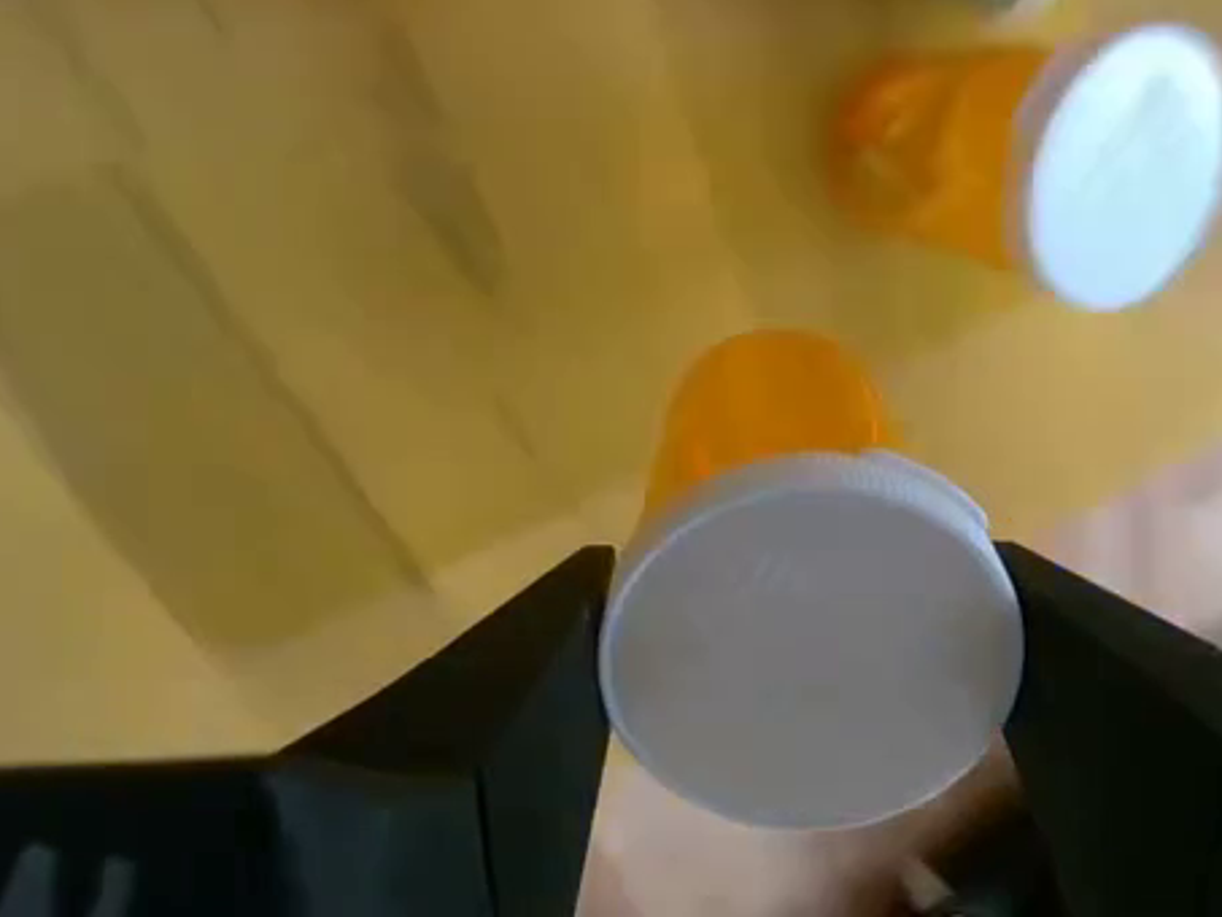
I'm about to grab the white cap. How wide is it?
approx. 1.7 inches

